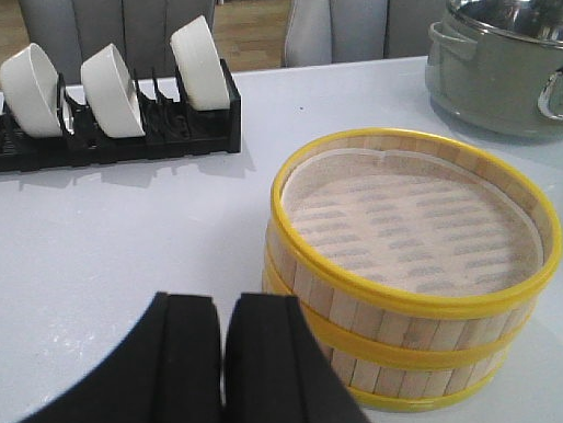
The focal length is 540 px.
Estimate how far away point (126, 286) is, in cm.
52.6
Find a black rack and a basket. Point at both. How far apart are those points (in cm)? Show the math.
Black rack: pixel (177, 129), depth ~ 71.0 cm
Basket: pixel (414, 247), depth ~ 43.8 cm
Gap across the image ~ 25.6 cm
Depth gap = 71.0 - 43.8 = 27.2 cm
Straight-line distance = sqrt(gap across the image**2 + depth gap**2) = sqrt(25.6**2 + 27.2**2) = 37.4 cm
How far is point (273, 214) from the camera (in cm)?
42.2
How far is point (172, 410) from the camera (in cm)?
7.9
